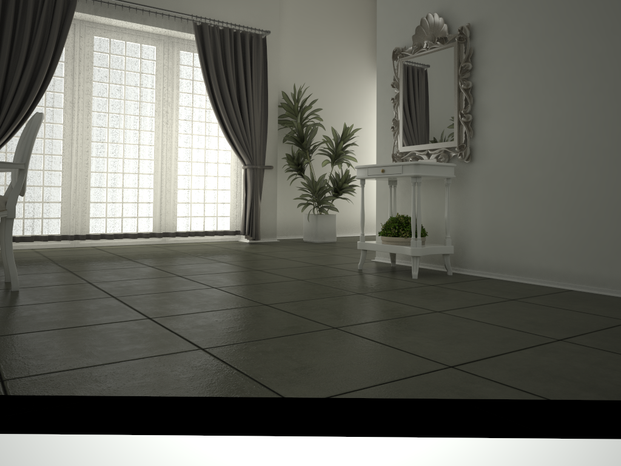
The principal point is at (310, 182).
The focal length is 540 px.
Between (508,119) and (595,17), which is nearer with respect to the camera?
(595,17)

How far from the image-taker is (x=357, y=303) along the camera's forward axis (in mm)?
2752

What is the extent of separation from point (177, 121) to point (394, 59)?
277 cm

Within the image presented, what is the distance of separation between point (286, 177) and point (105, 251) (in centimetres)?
278

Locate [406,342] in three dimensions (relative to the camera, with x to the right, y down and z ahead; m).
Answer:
(0.36, 0.60, 2.00)

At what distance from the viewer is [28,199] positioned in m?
5.30

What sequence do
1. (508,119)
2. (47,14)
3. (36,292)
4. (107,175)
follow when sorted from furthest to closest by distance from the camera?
(107,175) > (47,14) > (508,119) > (36,292)

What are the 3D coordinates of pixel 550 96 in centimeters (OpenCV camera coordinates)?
(153, -55, 342)

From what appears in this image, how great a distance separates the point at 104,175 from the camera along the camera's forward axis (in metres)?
5.77

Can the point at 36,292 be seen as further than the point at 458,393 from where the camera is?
Yes

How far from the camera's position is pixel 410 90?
4.37 metres

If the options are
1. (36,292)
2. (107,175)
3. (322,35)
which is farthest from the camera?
(322,35)

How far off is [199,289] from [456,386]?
194 cm

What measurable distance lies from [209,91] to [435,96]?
9.88 feet

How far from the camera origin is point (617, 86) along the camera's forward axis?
121 inches

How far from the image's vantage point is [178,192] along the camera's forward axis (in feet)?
20.4

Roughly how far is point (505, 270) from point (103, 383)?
2874 mm

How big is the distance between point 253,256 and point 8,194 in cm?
221

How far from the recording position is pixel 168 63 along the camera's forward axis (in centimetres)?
616

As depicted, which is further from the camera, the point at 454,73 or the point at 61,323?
the point at 454,73

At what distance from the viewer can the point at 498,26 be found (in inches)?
148

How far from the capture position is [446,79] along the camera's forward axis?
160 inches

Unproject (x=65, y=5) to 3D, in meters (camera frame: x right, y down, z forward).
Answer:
(-2.49, -1.81, 5.46)
